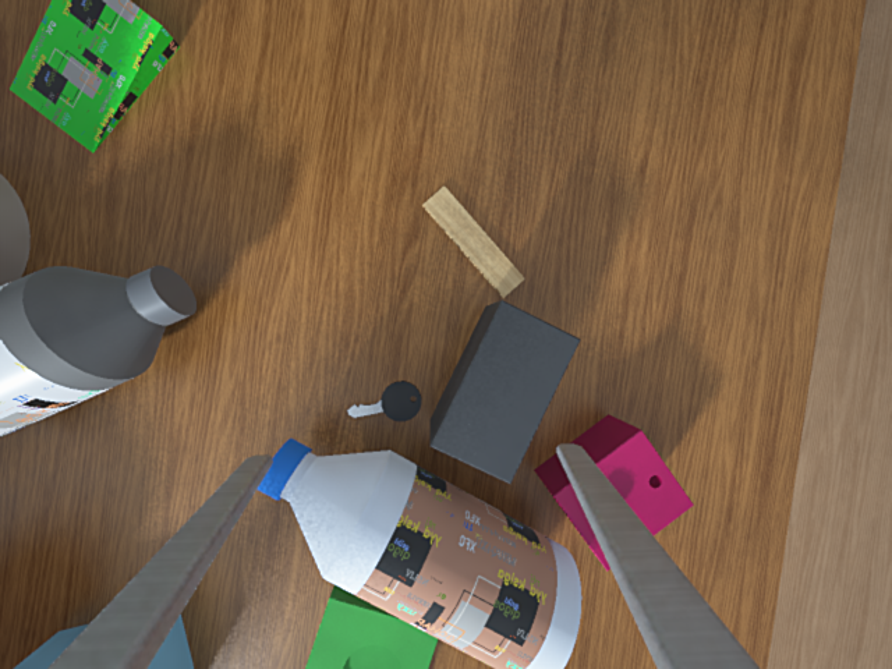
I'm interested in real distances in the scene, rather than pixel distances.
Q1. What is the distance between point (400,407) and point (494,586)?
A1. 10.9 centimetres

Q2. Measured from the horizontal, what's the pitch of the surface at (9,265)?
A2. 77°

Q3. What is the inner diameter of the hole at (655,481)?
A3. 0.8 centimetres

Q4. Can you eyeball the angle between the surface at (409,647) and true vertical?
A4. 90°

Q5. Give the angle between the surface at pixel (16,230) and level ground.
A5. 77°

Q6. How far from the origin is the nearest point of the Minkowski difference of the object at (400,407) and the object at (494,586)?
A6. 2.0 centimetres

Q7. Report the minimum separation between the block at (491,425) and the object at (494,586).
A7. 2.0 centimetres

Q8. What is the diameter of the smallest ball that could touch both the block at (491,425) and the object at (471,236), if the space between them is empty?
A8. 1.1 centimetres

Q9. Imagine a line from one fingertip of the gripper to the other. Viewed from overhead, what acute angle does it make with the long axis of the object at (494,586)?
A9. 32°

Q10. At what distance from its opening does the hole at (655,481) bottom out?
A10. 0.5 centimetres

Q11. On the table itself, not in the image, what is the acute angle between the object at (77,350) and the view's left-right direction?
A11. 24°

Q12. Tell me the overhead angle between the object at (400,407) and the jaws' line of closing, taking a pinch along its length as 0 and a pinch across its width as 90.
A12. 27°

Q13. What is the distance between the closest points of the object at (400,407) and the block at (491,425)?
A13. 0.9 centimetres

